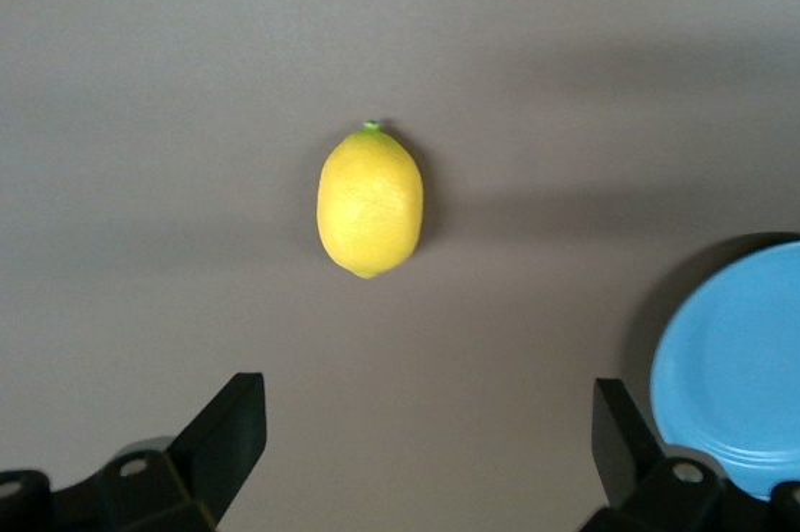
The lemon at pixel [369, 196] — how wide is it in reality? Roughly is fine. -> ~7 cm
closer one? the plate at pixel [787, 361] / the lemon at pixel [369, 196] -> The lemon
